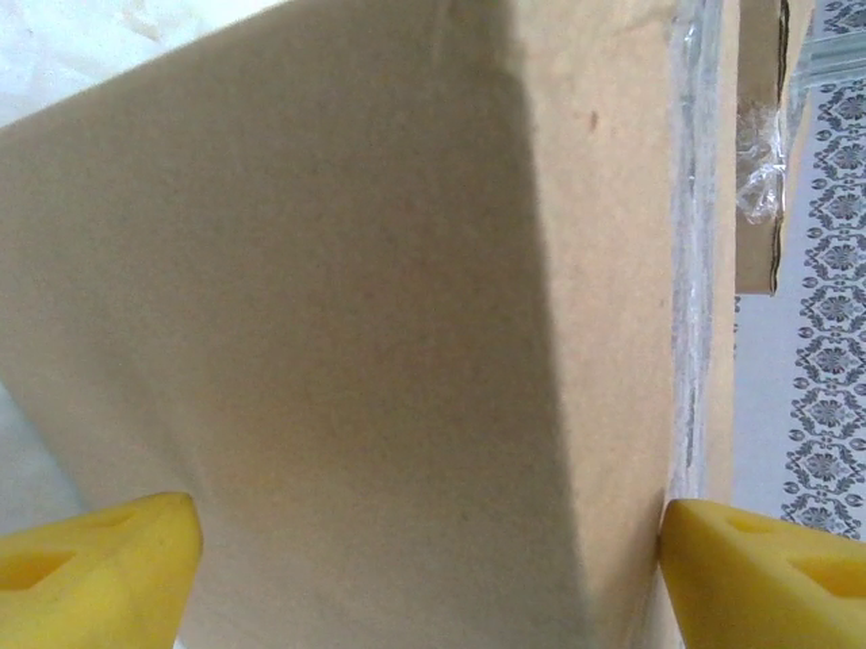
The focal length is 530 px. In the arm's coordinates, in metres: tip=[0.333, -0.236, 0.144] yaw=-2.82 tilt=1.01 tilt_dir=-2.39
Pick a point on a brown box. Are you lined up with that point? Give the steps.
Brown box: pixel (774, 26)
Spot straight below the gripper: (428, 523)
Error right in the image ≈ 0.175 m
Error up in the image ≈ 0.140 m
Image right, in the arm's axes = (cos(yaw), sin(yaw)) = (cos(-2.82), sin(-2.82)) = (-0.949, -0.316)
Image up, in the arm's axes = (-sin(yaw), cos(yaw)) = (0.316, -0.949)
Move = error right × image right + error up × image up = 0.175 × (-0.949, -0.316) + 0.140 × (0.316, -0.949) = (-0.122, -0.188) m
Goal = tip + move = (0.333, -0.236) + (-0.122, -0.188) = (0.211, -0.424) m
Length of the move = √((-0.122)² + (-0.188)²) = 0.224 m
Lined up (within 0.02 m)? 0.224 ≥ 0.02, so no
